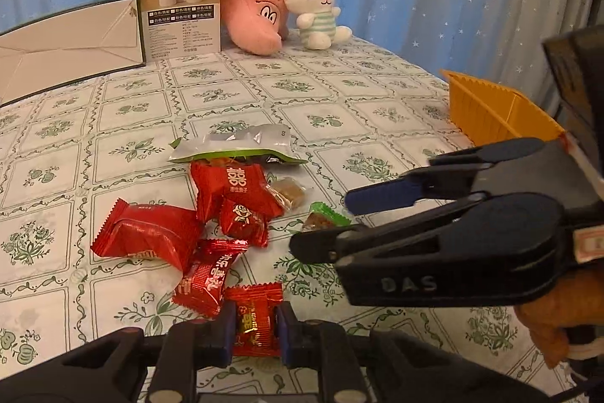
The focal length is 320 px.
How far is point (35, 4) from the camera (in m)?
0.50
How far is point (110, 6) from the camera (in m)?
0.34
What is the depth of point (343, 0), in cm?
64.8
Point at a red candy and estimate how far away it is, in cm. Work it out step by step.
Location: (239, 222)
Opposite edges: (220, 214), (268, 232)
Apparent span = √((268 − 220)² + (232 − 214)²) = 51 px
True span ≈ 3.4 cm
Distance from the camera = focal length × true span ÷ apparent span = 320 × 3.4 ÷ 51 = 21.3 cm
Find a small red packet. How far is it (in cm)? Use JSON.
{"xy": [164, 232], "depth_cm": 17.9}
